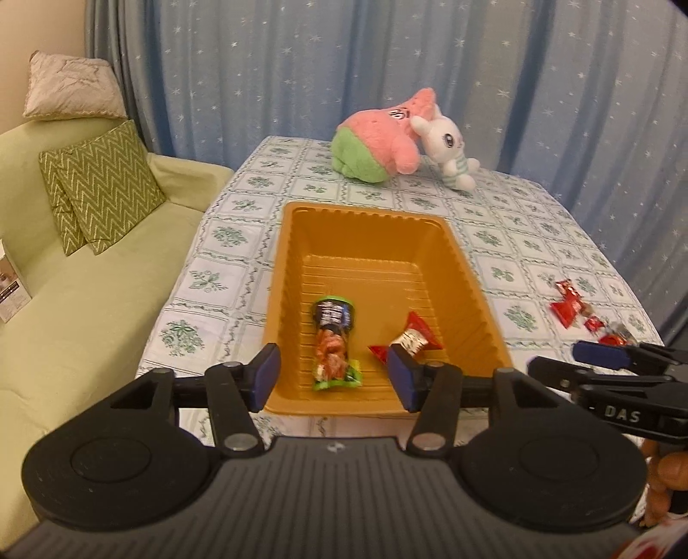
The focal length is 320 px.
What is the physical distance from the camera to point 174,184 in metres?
1.054

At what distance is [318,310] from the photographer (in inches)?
13.21

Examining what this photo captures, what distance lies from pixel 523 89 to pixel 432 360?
32.98 inches

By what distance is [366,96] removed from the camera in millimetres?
884

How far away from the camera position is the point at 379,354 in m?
0.301

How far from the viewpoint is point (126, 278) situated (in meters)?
0.789

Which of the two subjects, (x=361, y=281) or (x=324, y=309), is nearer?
(x=324, y=309)

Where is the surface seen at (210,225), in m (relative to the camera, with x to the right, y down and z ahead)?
(-0.182, -0.069, 0.444)

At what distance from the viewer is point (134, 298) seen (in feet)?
2.448

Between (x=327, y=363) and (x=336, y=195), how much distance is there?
0.348 metres

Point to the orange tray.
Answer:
(296, 258)

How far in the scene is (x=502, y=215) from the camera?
1.907ft

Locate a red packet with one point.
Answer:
[407,340]

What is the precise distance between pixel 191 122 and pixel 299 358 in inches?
44.94

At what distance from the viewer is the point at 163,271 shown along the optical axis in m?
0.835

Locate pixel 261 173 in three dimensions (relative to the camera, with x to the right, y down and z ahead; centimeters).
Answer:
(-14.1, -18.9, 58.7)

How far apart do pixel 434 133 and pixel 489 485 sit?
24.44 inches

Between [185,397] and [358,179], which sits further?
[358,179]

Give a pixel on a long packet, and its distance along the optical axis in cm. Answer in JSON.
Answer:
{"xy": [335, 343], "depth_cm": 28.5}
